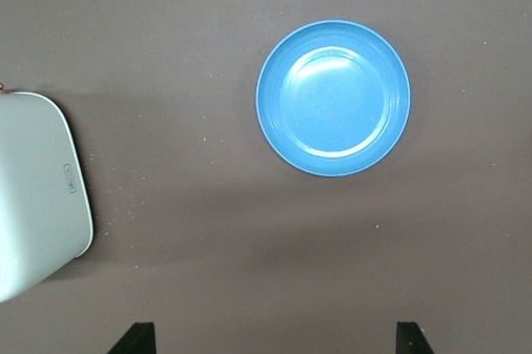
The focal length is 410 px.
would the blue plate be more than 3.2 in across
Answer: yep
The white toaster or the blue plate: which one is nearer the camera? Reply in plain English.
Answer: The closer one is the white toaster.
